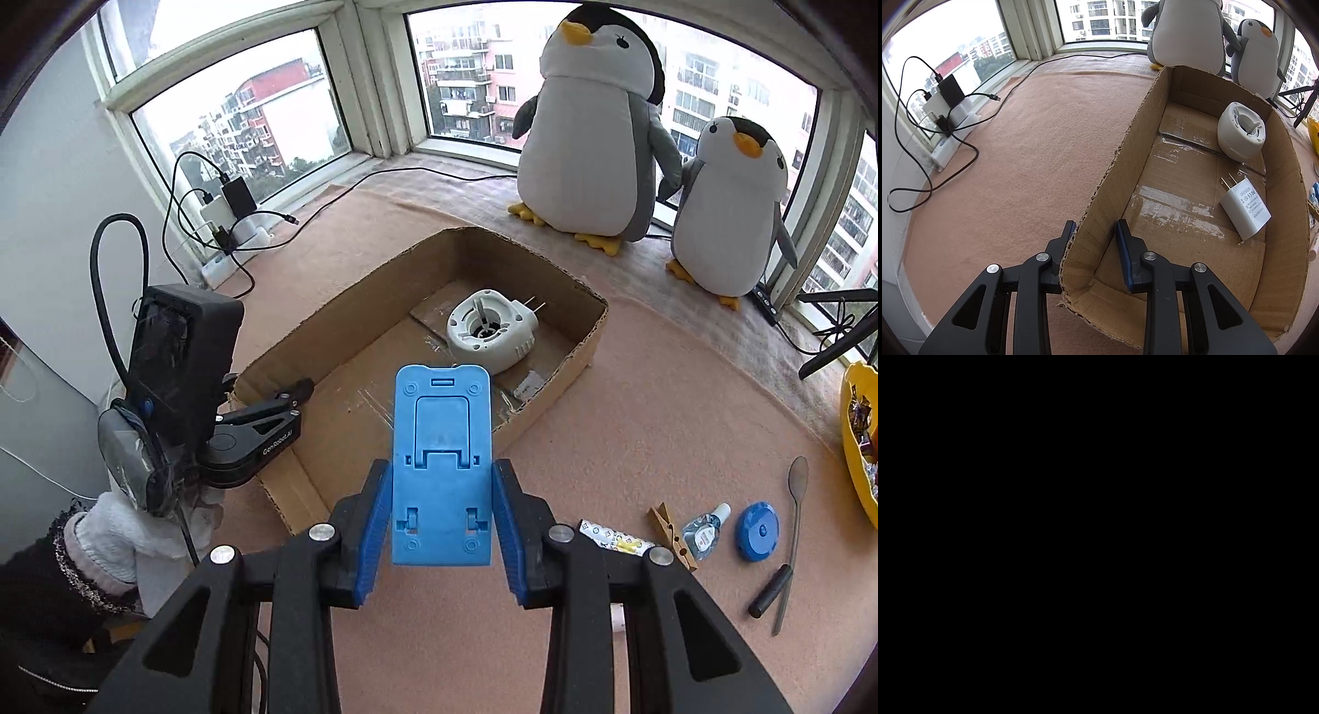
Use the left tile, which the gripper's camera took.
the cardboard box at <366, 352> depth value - 31 cm
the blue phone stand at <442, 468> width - 3 cm
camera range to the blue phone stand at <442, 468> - 12 cm
